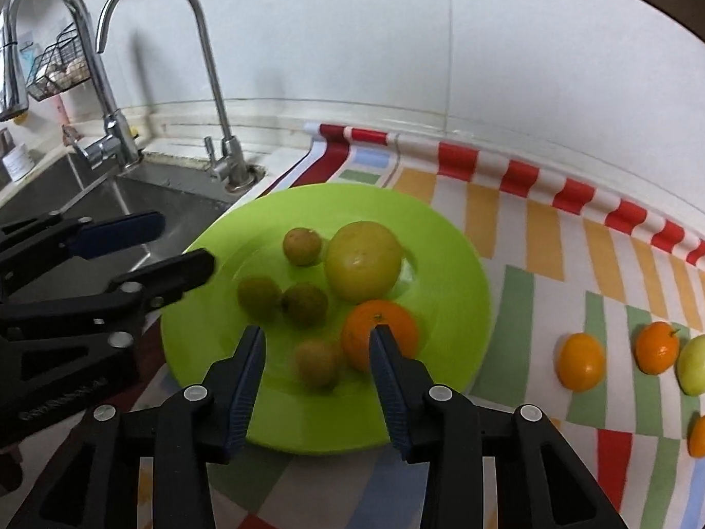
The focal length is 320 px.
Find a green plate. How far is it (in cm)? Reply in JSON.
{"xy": [456, 254], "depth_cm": 20.9}
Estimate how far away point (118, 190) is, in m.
0.429
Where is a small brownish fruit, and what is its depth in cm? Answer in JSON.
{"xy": [317, 363], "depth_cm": 15.6}
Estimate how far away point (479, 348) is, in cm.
15.4
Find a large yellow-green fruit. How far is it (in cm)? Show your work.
Location: (363, 260)
Opposite edges: (343, 300), (381, 225)
Size in pixels = √((381 - 343)² + (300 - 225)²) = 84 px
Actual size ≈ 5.1 cm
Distance = focal length × actual size / size in pixels = 320 × 5.1 / 84 = 19.4 cm
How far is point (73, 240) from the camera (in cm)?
12.5
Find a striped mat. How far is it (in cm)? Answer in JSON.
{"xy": [543, 234], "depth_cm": 23.7}
